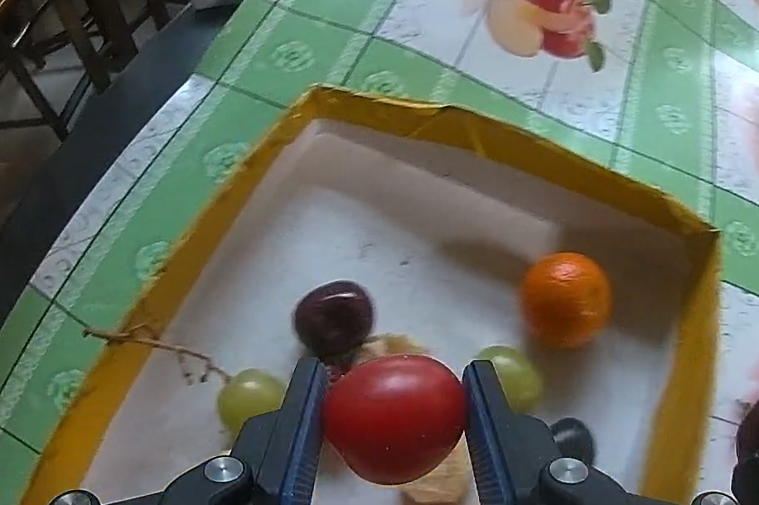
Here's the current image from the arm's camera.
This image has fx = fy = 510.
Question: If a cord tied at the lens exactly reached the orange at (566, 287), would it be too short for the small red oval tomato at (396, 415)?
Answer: No

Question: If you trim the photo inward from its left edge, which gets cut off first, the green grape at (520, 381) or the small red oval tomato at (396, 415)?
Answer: The small red oval tomato

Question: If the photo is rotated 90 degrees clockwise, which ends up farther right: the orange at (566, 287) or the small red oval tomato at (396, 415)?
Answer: The orange

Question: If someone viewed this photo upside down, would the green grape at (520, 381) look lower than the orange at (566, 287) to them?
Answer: No

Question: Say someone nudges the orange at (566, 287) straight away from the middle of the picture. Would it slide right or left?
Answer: Right

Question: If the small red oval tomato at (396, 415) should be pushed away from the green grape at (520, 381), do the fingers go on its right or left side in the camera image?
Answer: Right

